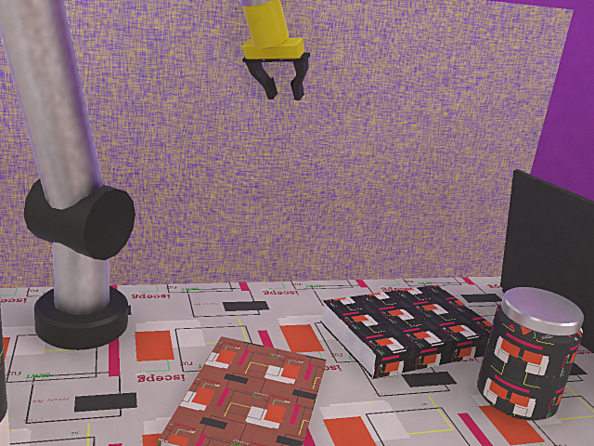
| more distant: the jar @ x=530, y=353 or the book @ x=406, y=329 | The book |
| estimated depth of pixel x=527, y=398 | 66.9 centimetres |
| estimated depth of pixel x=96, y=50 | 102.4 centimetres |
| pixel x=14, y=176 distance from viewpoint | 106.5 centimetres |
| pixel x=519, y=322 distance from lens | 65.6 centimetres |
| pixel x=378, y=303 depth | 82.7 centimetres |
